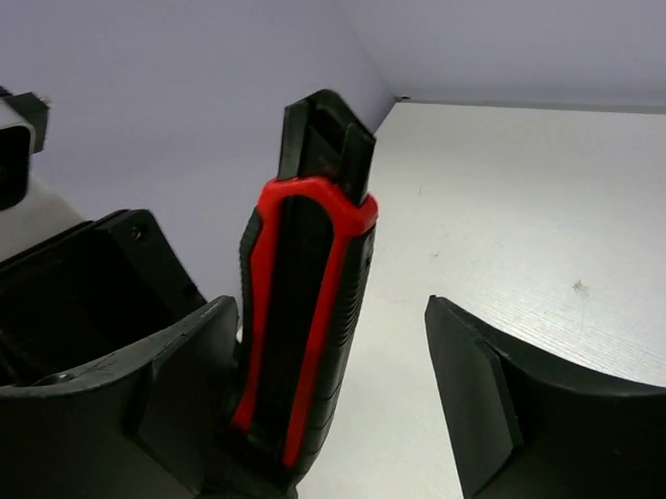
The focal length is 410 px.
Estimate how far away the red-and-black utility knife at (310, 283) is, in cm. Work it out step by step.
Real size ≈ 3.5 cm
Edges: (241, 268), (362, 295)
Apparent size = √((362 − 241)² + (295 − 268)²) = 124 px
Distance from the camera = focal length × real size / apparent size = 410 × 3.5 / 124 = 11.6 cm
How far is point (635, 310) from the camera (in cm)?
42.1
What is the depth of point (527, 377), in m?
0.074
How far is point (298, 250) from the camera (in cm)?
11.0
